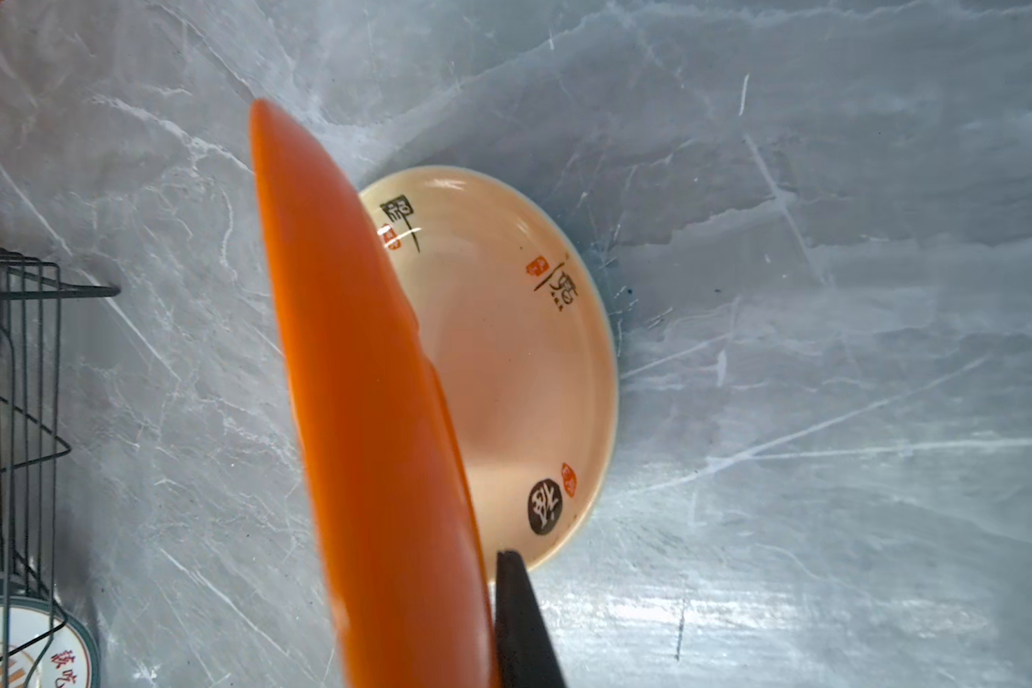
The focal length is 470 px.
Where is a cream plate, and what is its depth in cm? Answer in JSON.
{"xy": [521, 369], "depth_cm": 18.0}
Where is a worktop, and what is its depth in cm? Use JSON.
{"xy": [838, 197], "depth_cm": 14.0}
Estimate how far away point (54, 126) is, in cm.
35.2
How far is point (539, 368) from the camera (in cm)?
17.6
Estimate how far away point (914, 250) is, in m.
0.133
